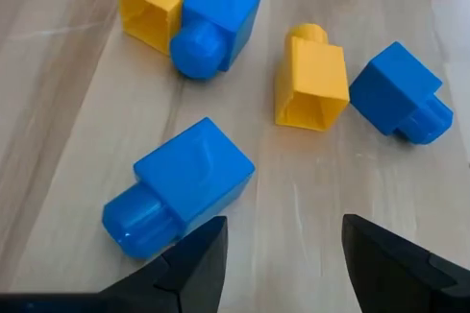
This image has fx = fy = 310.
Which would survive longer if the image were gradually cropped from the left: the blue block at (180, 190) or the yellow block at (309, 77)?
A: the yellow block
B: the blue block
A: the yellow block
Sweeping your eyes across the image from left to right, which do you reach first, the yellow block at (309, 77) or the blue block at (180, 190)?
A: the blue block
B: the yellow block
A: the blue block
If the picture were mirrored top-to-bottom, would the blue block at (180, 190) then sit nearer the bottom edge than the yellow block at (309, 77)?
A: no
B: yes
A: no
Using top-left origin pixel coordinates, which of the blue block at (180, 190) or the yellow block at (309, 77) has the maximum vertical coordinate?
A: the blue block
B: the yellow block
A: the blue block
